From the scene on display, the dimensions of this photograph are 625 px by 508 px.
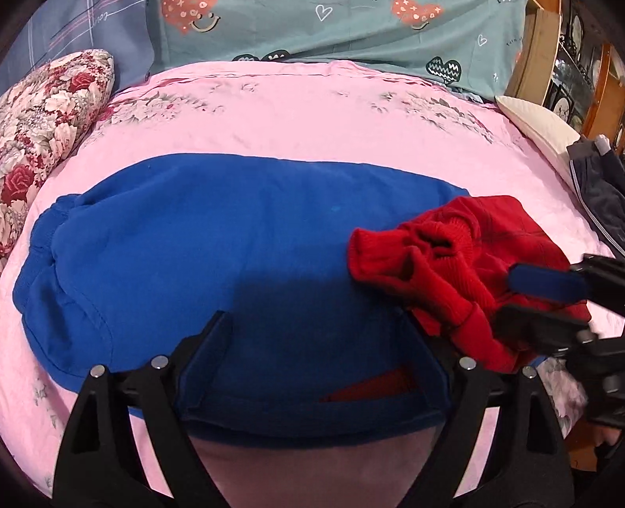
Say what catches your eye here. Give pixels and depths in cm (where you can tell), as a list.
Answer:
- pants (218, 250): 13.3 cm
- dark garment (600, 187)
- cream cushion (538, 124)
- pink bed sheet (312, 115): 30.3 cm
- flowered pillow (40, 128)

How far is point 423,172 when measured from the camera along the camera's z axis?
0.793 ft

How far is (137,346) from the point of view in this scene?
0.097 metres

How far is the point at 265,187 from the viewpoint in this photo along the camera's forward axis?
16.1 cm

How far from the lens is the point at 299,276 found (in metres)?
0.128

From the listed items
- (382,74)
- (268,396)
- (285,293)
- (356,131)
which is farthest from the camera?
(382,74)

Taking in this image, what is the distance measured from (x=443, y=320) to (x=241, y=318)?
9.3 centimetres

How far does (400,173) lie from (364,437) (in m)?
0.190

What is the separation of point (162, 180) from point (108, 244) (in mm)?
58

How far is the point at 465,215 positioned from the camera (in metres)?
0.133

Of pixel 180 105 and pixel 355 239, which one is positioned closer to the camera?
pixel 355 239

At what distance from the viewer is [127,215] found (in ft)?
0.403

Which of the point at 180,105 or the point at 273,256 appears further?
the point at 180,105

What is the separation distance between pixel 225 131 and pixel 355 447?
0.330 m

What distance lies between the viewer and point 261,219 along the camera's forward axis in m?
0.147

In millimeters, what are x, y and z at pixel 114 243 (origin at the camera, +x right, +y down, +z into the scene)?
(-131, -6, 120)

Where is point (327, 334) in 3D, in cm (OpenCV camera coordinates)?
(0.7, 3.8, 10.9)

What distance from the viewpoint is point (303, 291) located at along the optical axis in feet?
0.402
